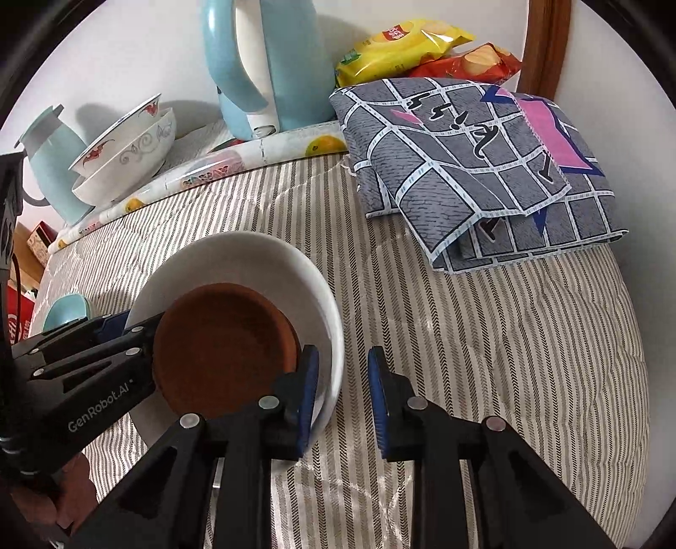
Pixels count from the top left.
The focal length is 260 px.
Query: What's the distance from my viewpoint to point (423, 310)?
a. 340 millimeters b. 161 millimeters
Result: b
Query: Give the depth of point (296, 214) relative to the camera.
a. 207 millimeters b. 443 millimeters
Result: a
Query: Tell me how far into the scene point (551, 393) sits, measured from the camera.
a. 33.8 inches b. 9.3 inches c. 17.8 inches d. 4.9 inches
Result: d
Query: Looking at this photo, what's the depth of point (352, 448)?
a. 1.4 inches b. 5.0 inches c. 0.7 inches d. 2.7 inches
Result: b
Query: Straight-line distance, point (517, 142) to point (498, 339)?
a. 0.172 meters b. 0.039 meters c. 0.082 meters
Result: a
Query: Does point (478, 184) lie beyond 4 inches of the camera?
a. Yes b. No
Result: a
